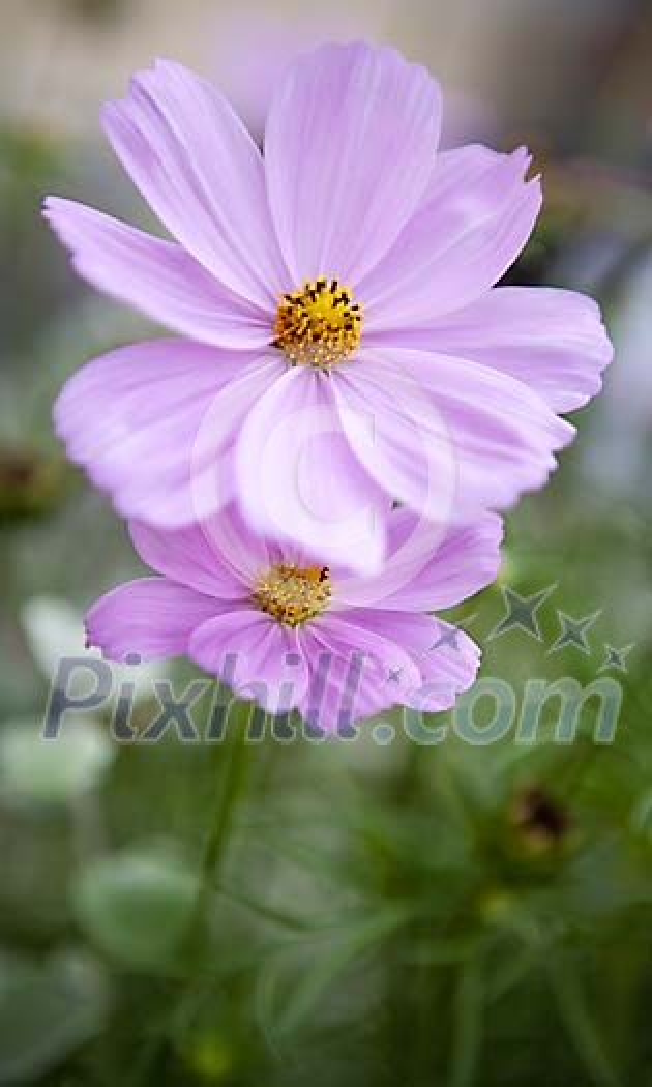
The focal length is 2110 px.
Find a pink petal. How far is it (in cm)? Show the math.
Location: (199, 177)
Edge pixels: (139, 73), (272, 311)
Size in pixels = sqrt((272 - 139)^2 + (311 - 73)^2) = 273 px
Physical size ≈ 3.7 cm
Depth = focal length * physical size / size in pixels = 2110 * 3.7 / 273 = 28.6 cm
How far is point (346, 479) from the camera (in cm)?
27.4
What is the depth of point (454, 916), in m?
0.41
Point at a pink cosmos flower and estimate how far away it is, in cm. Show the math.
Location: (319, 313)
Edge pixels: (50, 197), (572, 433)
Size in pixels = sqrt((572 - 50)^2 + (433 - 197)^2) = 573 px
Physical size ≈ 7.7 cm
Depth = focal length * physical size / size in pixels = 2110 * 7.7 / 573 = 28.4 cm
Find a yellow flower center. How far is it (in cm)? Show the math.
Location: (317, 324)
Edge pixels: (286, 353), (350, 295)
Size in pixels = sqrt((350 - 286)^2 + (353 - 295)^2) = 86 px
Physical size ≈ 1.2 cm
Depth = focal length * physical size / size in pixels = 2110 * 1.2 / 86 = 29.4 cm
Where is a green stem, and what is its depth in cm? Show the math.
Location: (226, 802)
Edge pixels: (201, 914), (245, 704)
Size in pixels = sqrt((245 - 201)^2 + (914 - 704)^2) = 215 px
Physical size ≈ 3.4 cm
Depth = focal length * physical size / size in pixels = 2110 * 3.4 / 215 = 33.4 cm
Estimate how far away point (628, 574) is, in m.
0.51
